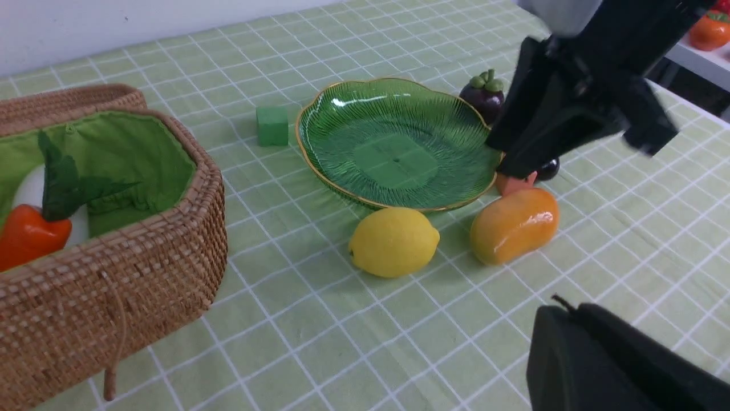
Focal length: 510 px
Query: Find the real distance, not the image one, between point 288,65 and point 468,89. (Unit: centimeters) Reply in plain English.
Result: Point 288,65 and point 468,89 sit about 26.0 centimeters from each other.
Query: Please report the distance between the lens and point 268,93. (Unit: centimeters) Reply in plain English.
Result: In camera coordinates, point 268,93 has a depth of 69.1 centimeters.
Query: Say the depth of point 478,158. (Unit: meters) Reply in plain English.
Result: Point 478,158 sits 0.619 meters from the camera.
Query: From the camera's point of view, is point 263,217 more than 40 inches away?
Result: No.
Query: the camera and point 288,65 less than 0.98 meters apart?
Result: Yes.
